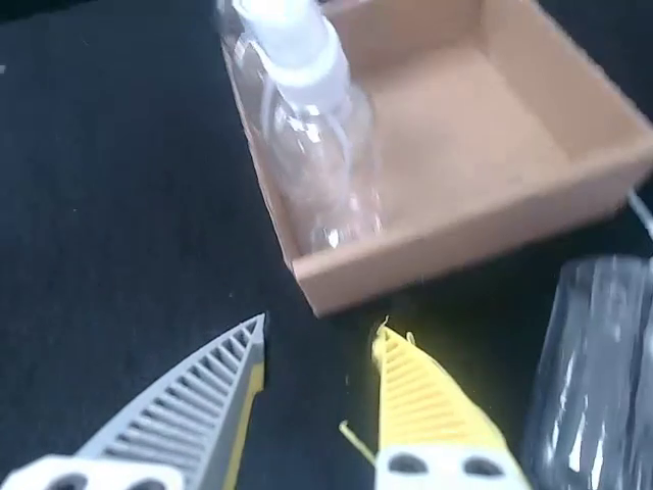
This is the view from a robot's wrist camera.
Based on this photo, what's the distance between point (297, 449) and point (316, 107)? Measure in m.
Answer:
Approximately 0.148 m.
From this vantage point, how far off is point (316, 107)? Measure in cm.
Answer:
It's about 15.9 cm away.
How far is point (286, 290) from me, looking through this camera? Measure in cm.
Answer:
24.5 cm, roughly.
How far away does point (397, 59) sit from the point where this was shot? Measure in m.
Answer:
0.291 m, roughly.
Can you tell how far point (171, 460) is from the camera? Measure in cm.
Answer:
I'd estimate 7.8 cm.
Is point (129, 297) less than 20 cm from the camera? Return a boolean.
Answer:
False
